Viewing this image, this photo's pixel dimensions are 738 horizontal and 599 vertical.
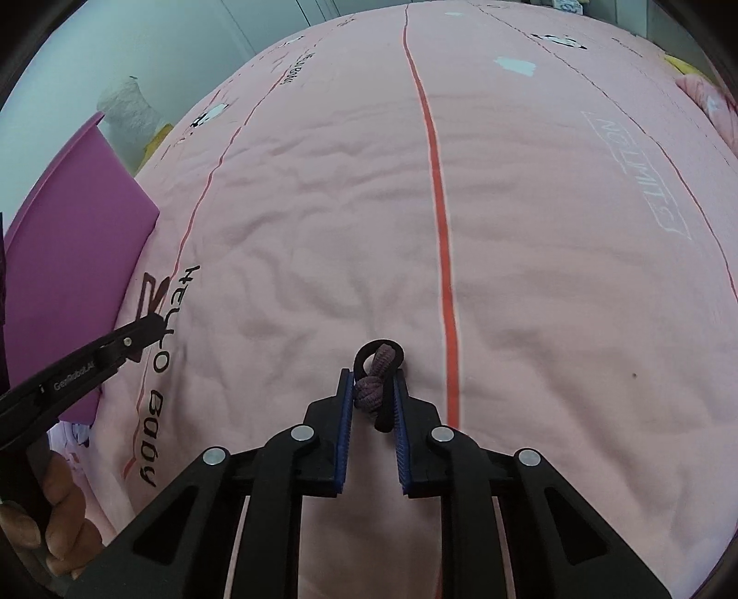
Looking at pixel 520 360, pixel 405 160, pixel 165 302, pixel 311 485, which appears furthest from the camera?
pixel 165 302

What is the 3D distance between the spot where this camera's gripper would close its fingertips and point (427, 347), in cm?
3.4

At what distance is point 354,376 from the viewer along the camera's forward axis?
0.406 ft

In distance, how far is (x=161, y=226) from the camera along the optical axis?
0.271 meters

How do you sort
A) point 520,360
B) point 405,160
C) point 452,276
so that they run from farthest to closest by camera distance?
point 405,160, point 452,276, point 520,360

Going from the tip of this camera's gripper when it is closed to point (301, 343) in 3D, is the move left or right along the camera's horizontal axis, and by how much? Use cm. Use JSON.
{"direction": "left", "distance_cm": 3.9}

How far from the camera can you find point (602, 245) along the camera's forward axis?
0.121 m

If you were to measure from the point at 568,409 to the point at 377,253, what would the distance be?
132 mm

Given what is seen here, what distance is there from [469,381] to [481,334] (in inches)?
0.92

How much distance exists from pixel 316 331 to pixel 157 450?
16.5 cm

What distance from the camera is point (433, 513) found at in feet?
0.334

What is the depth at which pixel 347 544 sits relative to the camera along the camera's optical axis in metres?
0.105

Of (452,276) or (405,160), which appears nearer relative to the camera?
(452,276)

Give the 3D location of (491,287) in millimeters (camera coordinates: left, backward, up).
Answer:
(-61, -134, 14)

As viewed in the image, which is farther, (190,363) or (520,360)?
(190,363)

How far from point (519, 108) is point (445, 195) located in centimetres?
15.0

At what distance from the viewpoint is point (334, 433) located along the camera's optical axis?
0.081 m

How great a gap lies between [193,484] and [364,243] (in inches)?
5.97

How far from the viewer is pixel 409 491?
2.56 inches

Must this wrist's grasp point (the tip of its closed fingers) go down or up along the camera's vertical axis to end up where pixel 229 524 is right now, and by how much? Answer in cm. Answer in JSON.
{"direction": "down", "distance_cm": 1.8}

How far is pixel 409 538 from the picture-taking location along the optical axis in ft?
0.326

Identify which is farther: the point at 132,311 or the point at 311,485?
the point at 132,311

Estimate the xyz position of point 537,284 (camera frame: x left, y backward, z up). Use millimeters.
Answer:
(-85, -127, 15)

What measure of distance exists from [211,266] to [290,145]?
0.146 meters

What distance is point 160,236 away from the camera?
0.261 metres

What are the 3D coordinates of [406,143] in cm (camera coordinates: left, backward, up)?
(-2.9, -19.7, 13.8)

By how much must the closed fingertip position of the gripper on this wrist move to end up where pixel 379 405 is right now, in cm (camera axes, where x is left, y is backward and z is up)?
(-0.2, 1.5, -0.2)
